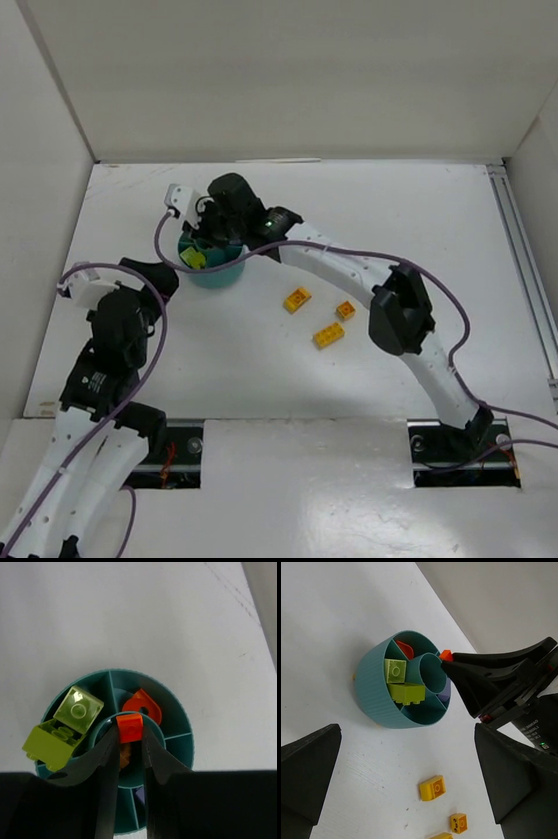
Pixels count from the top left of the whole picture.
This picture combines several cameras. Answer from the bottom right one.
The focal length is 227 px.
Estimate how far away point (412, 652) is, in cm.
39.9
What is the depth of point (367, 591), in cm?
42.0
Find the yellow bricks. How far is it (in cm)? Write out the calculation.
Location: (431, 788)
Edges: (428, 779), (436, 798)
Size in the image = √((436 − 428)² + (798 − 779)²) = 21 px
True size ≈ 4.1 cm
Depth = focal length × true size / size in the image = 227 × 4.1 / 21 = 44.3 cm
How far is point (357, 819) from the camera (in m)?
0.336
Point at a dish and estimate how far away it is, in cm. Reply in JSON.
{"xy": [370, 685], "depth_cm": 31.4}
